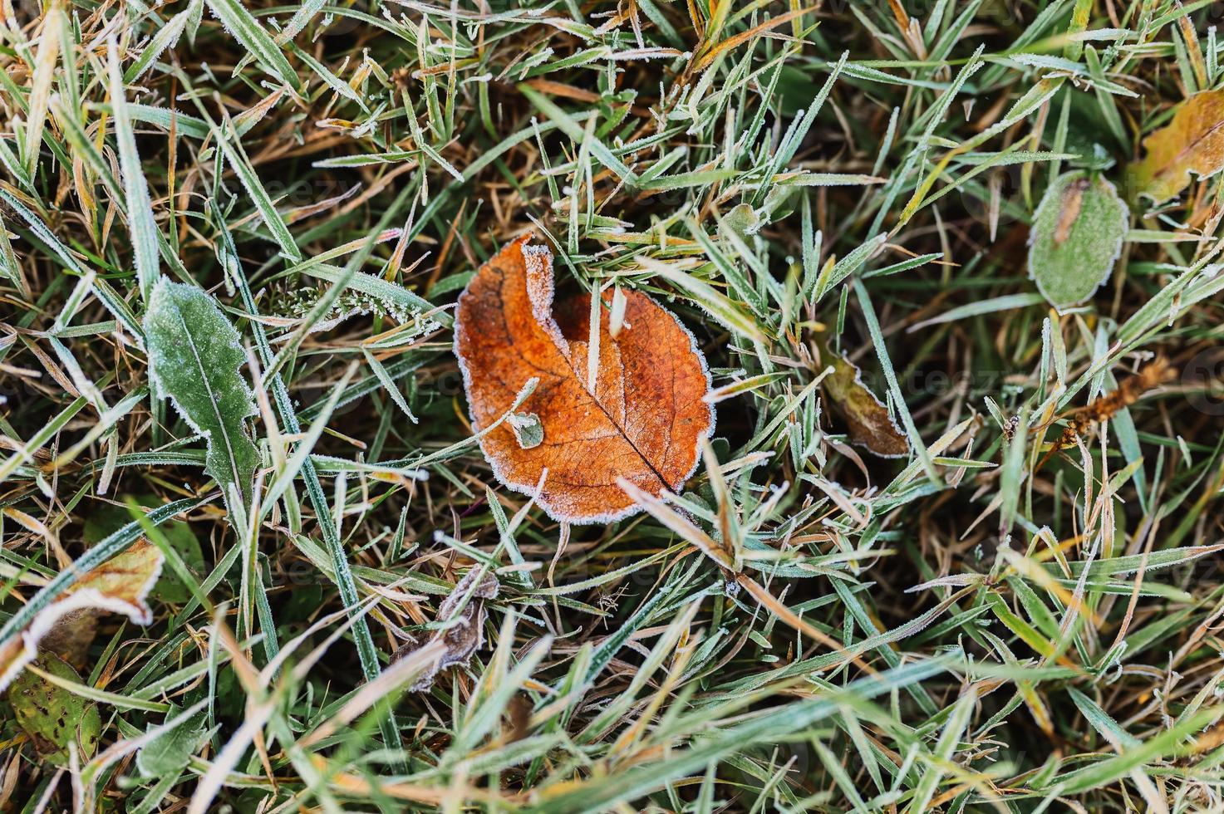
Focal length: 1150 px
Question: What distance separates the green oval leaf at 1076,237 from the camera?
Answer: 252 mm

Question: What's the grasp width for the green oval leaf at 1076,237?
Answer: 20 mm

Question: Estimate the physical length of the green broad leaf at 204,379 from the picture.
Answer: 46 mm

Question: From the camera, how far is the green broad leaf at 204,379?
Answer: 224 mm

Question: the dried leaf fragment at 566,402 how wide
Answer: 47 mm

